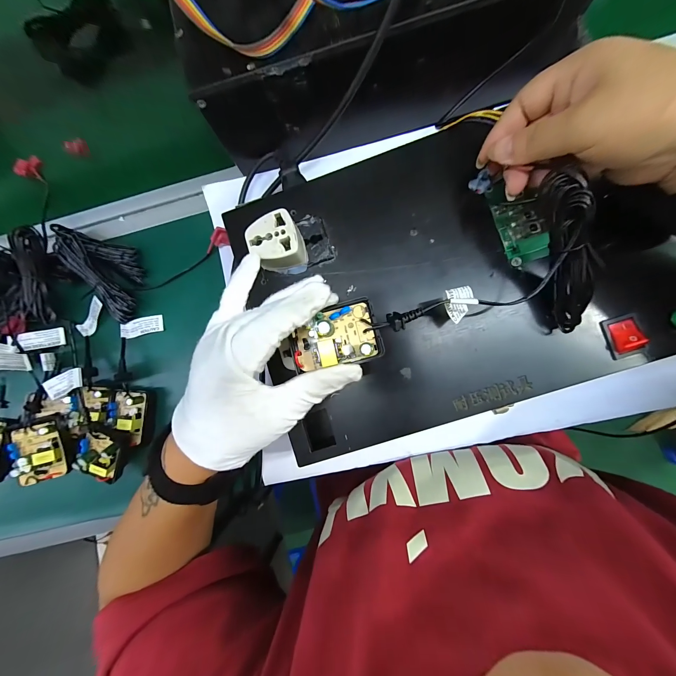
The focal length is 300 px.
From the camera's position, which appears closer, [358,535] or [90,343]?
[358,535]

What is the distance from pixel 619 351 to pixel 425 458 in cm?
17.3

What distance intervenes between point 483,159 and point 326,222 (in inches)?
4.84

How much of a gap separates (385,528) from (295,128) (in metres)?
0.343

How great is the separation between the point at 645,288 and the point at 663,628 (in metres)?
0.218

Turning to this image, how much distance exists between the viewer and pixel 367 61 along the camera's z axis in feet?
0.693

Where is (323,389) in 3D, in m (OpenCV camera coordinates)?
(-0.009, 0.032, 0.184)

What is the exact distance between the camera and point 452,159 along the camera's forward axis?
245mm

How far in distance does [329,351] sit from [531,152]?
173 millimetres

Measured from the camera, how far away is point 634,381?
0.271 metres

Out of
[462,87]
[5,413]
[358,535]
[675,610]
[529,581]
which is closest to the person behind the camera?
[675,610]

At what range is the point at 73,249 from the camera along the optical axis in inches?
11.47

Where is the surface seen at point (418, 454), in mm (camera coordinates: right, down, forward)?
(77, 112, 283)

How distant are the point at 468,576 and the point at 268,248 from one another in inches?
10.02

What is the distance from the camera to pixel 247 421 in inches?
6.82

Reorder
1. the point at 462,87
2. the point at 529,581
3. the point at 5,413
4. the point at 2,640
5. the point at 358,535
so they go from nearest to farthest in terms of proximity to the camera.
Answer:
the point at 529,581 < the point at 358,535 < the point at 462,87 < the point at 5,413 < the point at 2,640

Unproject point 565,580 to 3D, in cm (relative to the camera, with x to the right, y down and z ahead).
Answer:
(12.5, 13.4, 16.3)

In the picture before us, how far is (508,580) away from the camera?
0.175 meters

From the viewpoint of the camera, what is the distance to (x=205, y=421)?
17.6 cm

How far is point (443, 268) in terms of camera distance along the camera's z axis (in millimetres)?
236

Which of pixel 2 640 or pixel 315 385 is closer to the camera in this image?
pixel 315 385

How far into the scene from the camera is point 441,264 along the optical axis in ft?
0.777

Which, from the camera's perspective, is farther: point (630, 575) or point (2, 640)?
point (2, 640)
